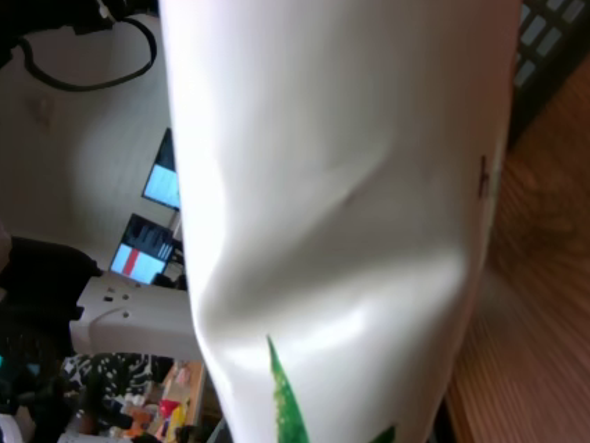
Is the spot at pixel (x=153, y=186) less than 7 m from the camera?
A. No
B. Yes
B
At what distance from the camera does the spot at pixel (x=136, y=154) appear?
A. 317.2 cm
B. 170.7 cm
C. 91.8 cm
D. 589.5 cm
A
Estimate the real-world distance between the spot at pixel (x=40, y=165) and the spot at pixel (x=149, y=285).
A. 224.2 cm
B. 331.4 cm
B
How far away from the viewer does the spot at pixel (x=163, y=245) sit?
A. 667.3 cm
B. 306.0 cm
B
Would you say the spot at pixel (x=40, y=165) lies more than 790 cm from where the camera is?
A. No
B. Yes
A
